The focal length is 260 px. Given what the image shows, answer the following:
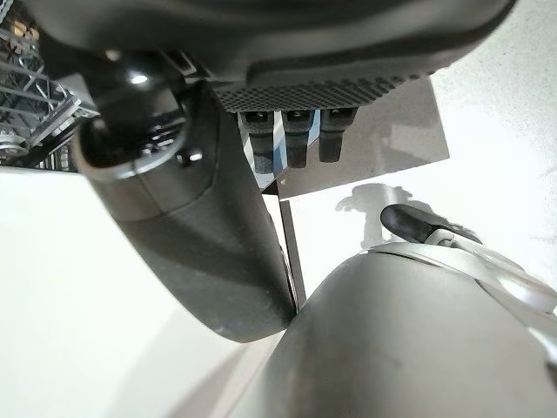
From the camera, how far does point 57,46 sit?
0.151 feet

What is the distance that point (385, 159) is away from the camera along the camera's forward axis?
647mm

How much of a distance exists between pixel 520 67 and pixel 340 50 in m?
0.698

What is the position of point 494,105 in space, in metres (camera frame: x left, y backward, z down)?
(-0.434, -0.531, -0.222)

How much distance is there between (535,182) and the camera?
0.497 m

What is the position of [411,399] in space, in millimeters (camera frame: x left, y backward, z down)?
(-31, -63, 43)

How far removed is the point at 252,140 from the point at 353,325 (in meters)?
0.122

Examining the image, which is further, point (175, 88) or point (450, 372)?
point (450, 372)

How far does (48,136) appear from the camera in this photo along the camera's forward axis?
313mm

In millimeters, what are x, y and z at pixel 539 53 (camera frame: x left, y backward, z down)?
(-498, -495, -311)

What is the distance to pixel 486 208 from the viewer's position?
534 millimetres

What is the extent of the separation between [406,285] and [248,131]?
0.373 feet

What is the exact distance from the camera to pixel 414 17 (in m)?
0.048

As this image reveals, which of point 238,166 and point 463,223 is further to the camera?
point 463,223

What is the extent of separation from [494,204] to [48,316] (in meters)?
0.719

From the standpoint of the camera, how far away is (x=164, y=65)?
0.160 feet

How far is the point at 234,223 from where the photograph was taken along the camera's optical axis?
0.205 feet

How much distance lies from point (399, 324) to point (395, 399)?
2.5 centimetres

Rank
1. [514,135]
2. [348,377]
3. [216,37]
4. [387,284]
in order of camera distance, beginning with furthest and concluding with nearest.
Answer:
[514,135]
[387,284]
[348,377]
[216,37]

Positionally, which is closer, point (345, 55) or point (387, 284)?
point (345, 55)

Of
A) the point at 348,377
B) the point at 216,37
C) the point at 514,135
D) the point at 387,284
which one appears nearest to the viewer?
the point at 216,37

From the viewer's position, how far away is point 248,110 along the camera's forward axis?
0.303 ft

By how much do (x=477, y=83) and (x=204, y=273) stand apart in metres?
0.705
